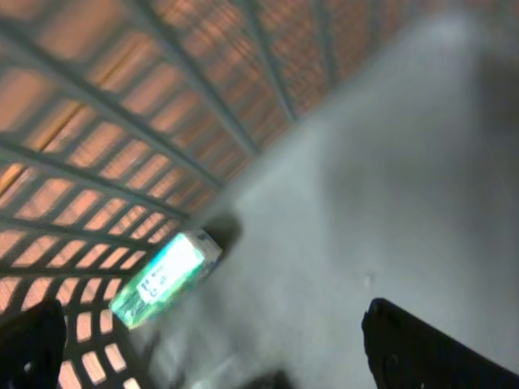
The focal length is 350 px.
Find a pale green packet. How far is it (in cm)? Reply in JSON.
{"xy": [183, 263], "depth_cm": 22.6}
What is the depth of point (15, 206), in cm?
15.6
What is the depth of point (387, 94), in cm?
25.4
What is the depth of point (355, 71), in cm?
25.4
